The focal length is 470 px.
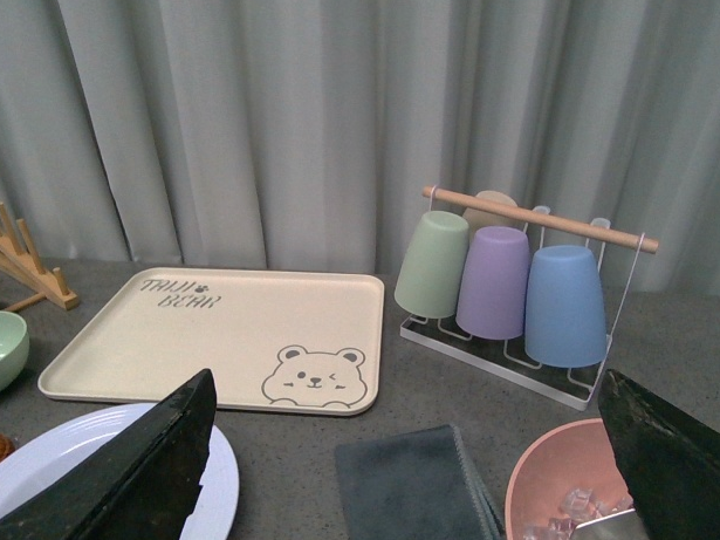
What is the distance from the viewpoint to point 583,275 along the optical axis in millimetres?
439

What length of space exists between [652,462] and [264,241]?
70.9cm

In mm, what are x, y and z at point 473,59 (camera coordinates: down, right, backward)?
(-280, 151, -620)

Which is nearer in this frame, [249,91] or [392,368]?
[392,368]

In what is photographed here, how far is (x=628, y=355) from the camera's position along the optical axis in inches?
22.52

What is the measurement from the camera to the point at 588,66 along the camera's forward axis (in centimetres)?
60.2

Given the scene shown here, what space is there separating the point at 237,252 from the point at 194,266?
3.20 inches

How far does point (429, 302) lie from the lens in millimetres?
533

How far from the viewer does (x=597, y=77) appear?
0.596 m

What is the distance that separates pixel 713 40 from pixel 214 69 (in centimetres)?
61.3

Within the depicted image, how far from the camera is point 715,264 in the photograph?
69.3 cm

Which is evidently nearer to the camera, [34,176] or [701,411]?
[701,411]

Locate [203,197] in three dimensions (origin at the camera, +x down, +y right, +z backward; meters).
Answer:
(-0.108, -0.233, -0.694)

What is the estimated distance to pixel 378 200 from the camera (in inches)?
27.98

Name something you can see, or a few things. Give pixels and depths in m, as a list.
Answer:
- grey cloth (413, 492): 0.393 m
- plate (55, 459): 0.407 m
- pink bowl (569, 492): 0.352 m

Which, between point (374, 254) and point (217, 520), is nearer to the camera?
point (217, 520)

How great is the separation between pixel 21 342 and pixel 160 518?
558 mm

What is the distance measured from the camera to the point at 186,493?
0.086m
